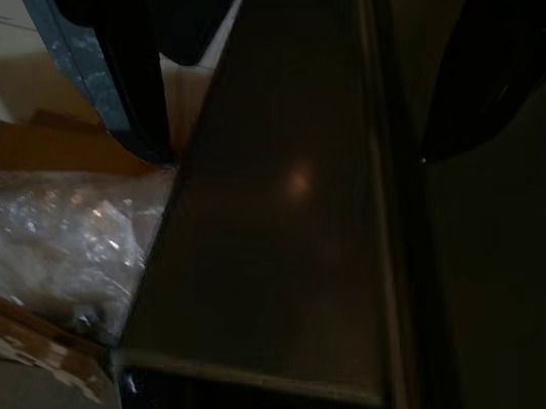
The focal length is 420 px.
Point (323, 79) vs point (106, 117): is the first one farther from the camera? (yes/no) Yes.
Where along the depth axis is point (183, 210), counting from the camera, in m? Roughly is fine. Roughly 0.09 metres.
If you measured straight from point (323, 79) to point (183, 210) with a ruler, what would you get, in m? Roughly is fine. Roughly 0.05 metres.
